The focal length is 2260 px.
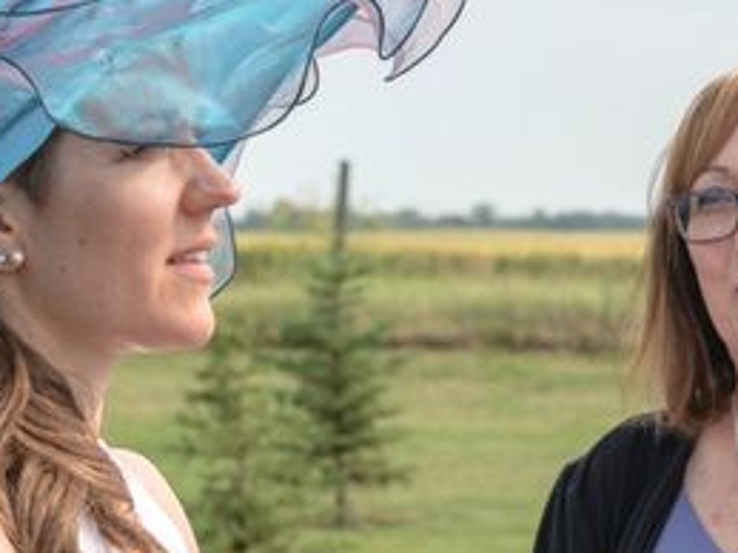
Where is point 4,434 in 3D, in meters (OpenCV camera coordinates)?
(-0.36, 0.16, 2.30)

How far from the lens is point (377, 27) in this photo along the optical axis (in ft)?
8.86

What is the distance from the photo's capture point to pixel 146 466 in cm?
276

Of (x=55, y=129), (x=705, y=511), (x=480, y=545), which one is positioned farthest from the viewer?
(x=480, y=545)

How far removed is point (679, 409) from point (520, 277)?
45.8 metres

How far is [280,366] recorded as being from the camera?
1614cm

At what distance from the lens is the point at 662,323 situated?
13.0 feet

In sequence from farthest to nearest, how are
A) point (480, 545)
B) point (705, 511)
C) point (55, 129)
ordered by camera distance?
point (480, 545) → point (705, 511) → point (55, 129)

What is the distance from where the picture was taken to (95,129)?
2382 mm

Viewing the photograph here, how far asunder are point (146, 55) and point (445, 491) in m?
17.1

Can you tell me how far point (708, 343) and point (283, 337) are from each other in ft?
41.6

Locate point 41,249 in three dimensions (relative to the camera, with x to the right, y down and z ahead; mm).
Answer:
(-346, -28, 2434)

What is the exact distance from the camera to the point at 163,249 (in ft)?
8.13

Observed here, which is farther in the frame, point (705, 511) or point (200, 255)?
point (705, 511)

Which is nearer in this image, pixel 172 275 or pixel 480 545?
pixel 172 275

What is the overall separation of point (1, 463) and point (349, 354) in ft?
48.6

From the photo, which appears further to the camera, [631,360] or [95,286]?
[631,360]

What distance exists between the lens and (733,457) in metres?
3.78

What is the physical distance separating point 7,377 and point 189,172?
32 cm

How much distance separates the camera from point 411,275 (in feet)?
171

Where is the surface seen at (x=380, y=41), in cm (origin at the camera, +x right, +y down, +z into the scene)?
(1, -28, 272)

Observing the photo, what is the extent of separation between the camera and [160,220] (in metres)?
2.47

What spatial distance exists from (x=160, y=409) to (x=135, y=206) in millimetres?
23245
